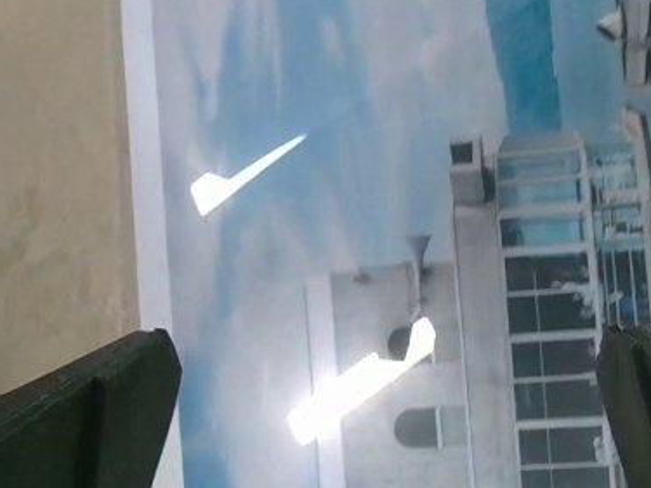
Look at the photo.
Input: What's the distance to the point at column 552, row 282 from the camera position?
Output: 301 mm.
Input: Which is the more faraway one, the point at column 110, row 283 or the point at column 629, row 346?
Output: The point at column 110, row 283.
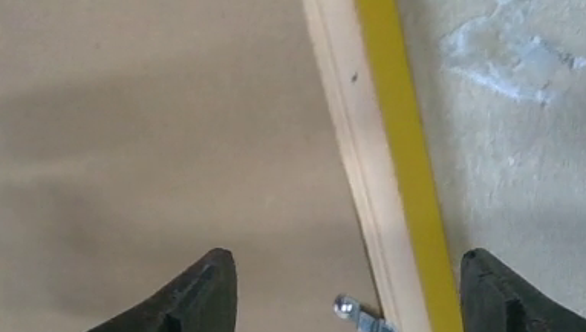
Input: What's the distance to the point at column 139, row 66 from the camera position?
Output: 219 mm.
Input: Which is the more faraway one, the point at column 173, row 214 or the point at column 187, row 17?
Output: The point at column 173, row 214.
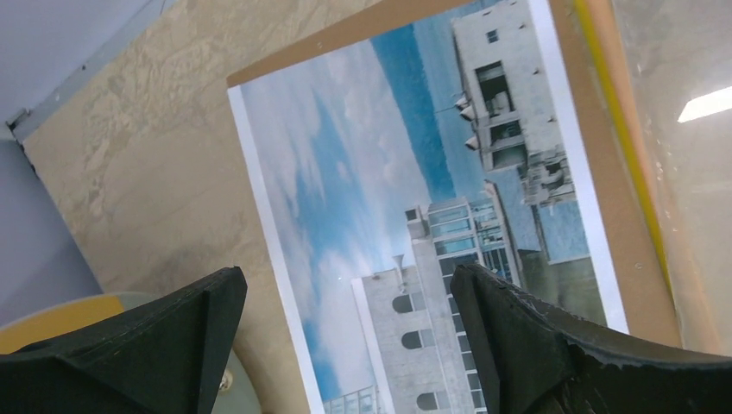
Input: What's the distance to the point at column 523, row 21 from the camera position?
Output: 304 mm.
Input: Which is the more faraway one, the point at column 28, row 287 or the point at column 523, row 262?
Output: The point at column 28, row 287.
